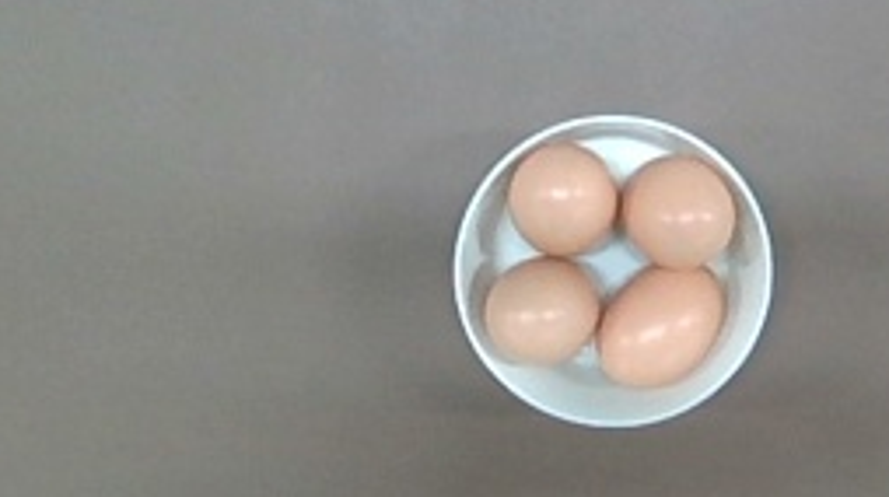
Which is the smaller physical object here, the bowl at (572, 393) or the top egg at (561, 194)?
The top egg.
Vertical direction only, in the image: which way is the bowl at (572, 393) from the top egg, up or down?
Down.
